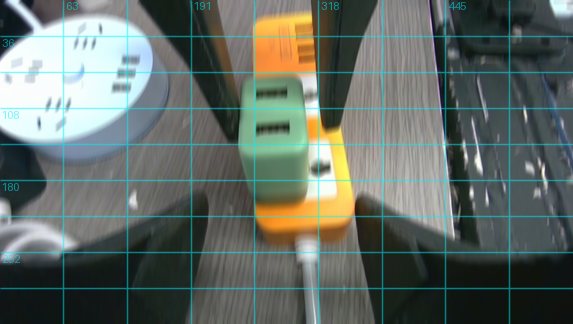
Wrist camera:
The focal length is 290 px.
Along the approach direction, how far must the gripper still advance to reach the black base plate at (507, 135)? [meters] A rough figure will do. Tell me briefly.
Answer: 0.05 m.
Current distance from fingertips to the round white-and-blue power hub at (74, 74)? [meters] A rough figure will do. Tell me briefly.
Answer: 0.16 m away.
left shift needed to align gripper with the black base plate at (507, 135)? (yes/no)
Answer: no
